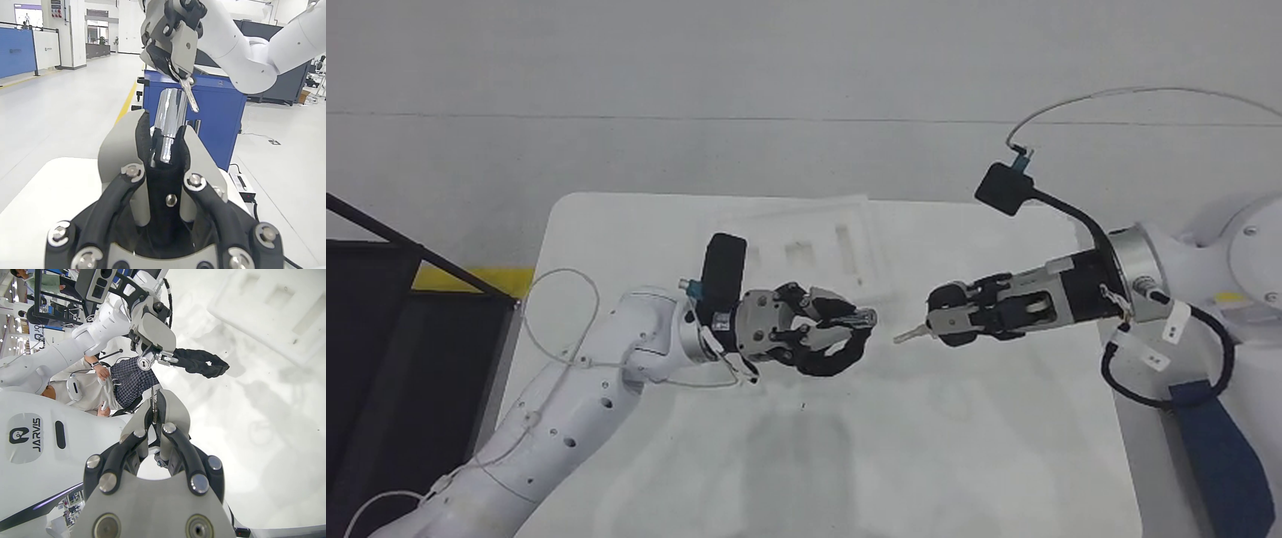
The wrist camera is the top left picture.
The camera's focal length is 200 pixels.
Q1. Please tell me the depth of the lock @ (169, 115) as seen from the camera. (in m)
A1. 0.12 m, roughly.

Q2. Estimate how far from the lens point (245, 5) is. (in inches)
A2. It's roughly 247 in from the lens.

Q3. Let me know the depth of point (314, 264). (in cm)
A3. Around 105 cm.

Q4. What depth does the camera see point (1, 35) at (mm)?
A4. 3625 mm or so.

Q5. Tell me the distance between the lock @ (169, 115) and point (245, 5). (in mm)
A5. Best guess: 7957 mm.

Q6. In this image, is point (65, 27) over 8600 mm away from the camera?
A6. no

